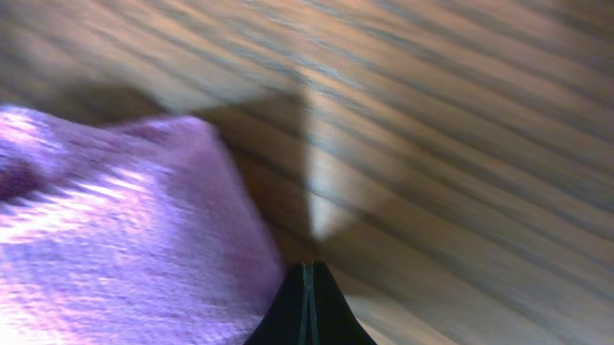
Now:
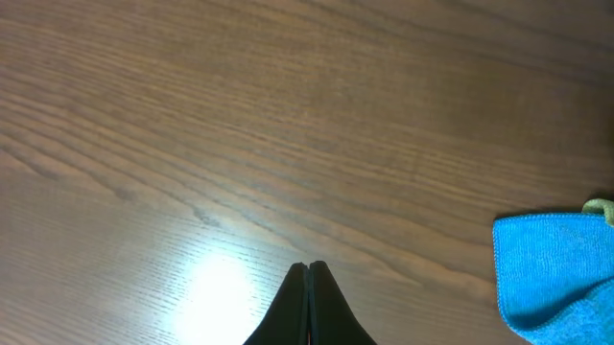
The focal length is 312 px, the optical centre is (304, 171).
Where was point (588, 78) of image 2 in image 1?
out of view
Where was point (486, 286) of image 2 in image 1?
out of view
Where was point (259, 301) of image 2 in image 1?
out of view
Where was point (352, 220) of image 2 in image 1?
out of view
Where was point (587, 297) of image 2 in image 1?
out of view
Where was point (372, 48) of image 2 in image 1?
out of view
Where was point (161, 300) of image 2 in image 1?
out of view
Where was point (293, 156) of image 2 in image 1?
[482, 202]
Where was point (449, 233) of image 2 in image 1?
out of view
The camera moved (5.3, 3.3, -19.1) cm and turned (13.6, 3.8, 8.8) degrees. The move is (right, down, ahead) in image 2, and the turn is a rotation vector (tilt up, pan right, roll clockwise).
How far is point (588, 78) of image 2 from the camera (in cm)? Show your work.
In image 1: out of view, so can't triangulate
Depth by eye ≈ 24.3 cm
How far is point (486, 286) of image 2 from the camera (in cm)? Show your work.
In image 1: out of view, so can't triangulate
Depth by eye ≈ 25.4 cm
